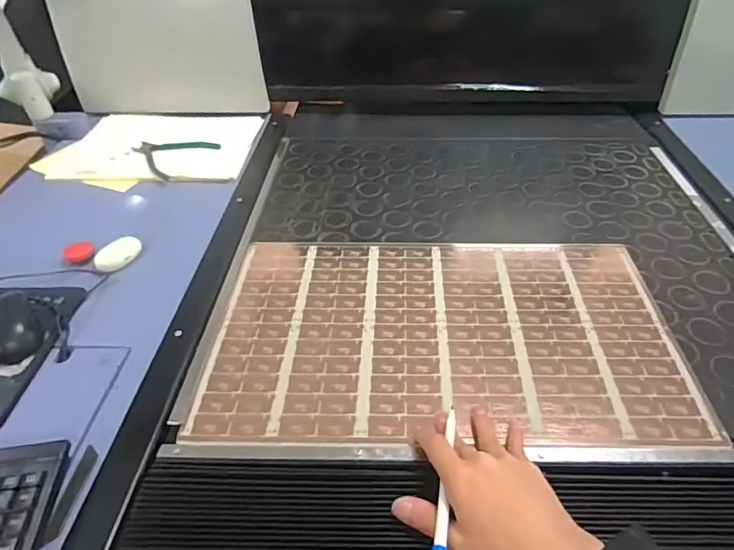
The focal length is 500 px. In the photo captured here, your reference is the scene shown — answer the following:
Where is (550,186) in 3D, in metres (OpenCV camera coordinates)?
(0.293, -0.141, 0.768)

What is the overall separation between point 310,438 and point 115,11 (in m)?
0.88

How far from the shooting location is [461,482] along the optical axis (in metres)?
0.38

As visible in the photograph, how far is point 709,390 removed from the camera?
48.4cm

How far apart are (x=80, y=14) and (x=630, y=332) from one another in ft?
3.42

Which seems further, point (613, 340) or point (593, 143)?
point (593, 143)

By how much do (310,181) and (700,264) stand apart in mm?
579

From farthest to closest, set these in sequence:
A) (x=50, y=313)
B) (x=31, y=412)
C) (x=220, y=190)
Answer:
(x=220, y=190) > (x=50, y=313) > (x=31, y=412)

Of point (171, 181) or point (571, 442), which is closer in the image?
point (571, 442)

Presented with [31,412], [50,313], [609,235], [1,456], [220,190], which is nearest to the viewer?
[1,456]

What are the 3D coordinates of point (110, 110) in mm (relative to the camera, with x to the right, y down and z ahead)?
(-506, -326, 1004)

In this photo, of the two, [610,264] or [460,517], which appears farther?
[610,264]

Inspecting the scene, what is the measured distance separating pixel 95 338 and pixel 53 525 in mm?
206

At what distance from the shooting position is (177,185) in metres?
0.80

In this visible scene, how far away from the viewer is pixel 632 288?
590 mm

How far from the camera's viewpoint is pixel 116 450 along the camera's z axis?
478 millimetres

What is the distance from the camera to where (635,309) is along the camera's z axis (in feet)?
1.87

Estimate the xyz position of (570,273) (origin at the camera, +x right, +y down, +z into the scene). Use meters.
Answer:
(0.259, -0.002, 0.615)

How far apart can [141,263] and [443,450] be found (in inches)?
19.20

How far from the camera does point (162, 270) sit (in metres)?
0.67

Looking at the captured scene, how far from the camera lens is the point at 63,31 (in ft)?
3.04

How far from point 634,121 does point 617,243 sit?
39.7 cm

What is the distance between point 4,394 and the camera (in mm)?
530
